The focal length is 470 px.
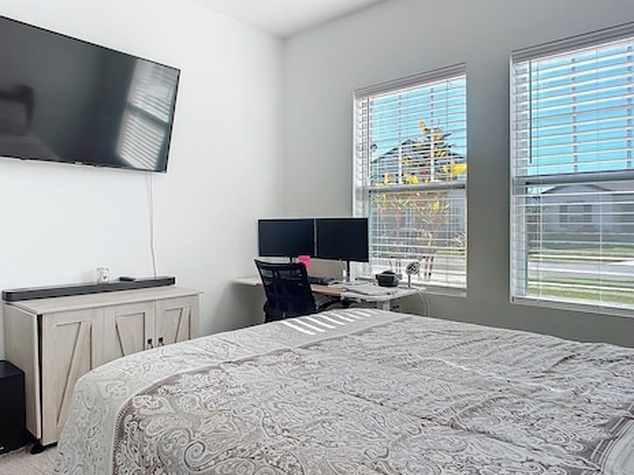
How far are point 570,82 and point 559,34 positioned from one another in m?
0.30

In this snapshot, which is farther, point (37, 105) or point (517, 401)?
point (37, 105)

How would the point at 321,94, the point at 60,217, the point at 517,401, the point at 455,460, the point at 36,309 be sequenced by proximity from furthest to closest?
1. the point at 321,94
2. the point at 60,217
3. the point at 36,309
4. the point at 517,401
5. the point at 455,460

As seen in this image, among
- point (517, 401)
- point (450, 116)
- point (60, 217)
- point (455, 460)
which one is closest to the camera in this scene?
point (455, 460)

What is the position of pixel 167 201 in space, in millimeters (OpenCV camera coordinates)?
(-1154, -280, 3552)

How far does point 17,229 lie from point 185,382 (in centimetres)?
211

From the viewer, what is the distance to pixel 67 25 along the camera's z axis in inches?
115

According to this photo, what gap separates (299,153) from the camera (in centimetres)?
439

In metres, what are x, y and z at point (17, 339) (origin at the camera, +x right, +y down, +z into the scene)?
(-1.66, 0.56, 2.52)

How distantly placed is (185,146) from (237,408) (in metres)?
2.95

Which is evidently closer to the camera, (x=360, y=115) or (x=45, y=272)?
(x=45, y=272)

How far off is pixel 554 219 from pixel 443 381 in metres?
2.11

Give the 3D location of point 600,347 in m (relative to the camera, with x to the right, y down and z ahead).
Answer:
(1.00, 0.39, 1.77)

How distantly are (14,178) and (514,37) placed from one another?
327cm

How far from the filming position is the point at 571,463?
0.89 m

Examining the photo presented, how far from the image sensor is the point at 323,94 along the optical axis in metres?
4.20

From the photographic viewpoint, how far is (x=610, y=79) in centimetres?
285

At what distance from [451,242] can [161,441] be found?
2840 mm

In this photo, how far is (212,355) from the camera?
1.51 m

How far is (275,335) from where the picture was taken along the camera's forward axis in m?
1.83

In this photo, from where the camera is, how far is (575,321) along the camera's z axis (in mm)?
2959

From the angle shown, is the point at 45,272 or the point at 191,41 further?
the point at 191,41

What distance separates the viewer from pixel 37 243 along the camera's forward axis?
280 centimetres
